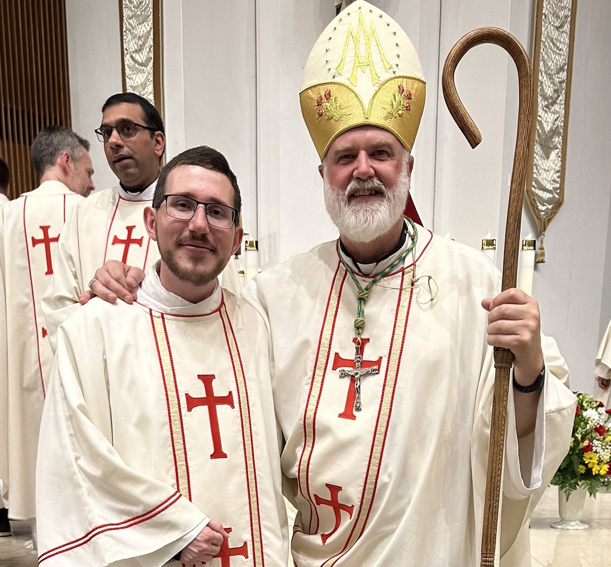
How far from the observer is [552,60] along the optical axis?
16.9ft

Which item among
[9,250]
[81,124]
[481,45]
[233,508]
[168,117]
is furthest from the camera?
[81,124]

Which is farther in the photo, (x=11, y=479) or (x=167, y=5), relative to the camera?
(x=167, y=5)

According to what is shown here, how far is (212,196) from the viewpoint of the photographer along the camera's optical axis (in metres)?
2.00

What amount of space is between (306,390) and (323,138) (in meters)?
0.85

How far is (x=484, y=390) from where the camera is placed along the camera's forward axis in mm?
1966

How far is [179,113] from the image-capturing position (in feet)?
18.4

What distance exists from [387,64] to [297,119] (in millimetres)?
3476

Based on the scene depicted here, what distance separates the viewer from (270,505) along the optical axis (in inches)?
77.7

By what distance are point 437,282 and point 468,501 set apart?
0.69 meters

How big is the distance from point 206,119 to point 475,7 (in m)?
2.39

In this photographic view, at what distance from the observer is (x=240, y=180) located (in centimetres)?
602

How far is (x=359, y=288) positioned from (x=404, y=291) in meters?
0.15

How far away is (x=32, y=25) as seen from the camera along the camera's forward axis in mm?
7531

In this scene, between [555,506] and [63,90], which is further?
[63,90]

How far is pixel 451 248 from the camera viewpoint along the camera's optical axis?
2236 mm

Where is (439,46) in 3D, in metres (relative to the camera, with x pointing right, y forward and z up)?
(1.09, 5.30, 1.92)

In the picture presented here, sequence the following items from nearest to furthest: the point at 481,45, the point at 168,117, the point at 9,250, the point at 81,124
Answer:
the point at 9,250, the point at 481,45, the point at 168,117, the point at 81,124

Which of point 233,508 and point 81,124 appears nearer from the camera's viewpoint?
point 233,508

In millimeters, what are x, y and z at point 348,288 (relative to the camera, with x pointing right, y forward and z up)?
(146, 2217, -16)

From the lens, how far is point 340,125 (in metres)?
2.17

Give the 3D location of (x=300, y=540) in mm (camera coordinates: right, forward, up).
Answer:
(-17, 2111, -828)

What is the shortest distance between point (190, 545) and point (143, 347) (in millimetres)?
581
